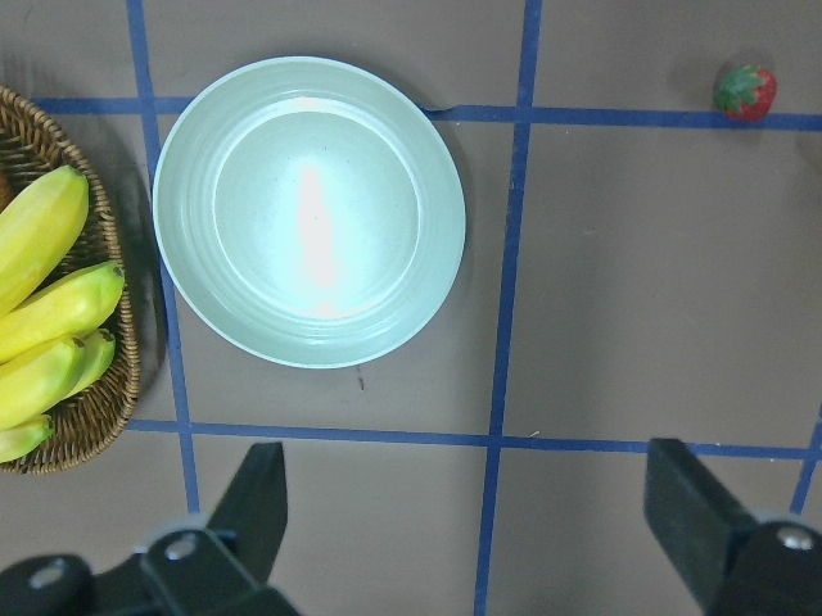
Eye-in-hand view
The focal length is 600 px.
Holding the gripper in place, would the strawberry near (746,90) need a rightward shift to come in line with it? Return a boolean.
false

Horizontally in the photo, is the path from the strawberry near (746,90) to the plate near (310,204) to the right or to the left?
left

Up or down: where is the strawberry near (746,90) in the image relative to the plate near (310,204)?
up

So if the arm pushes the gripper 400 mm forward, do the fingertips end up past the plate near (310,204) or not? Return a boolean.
true

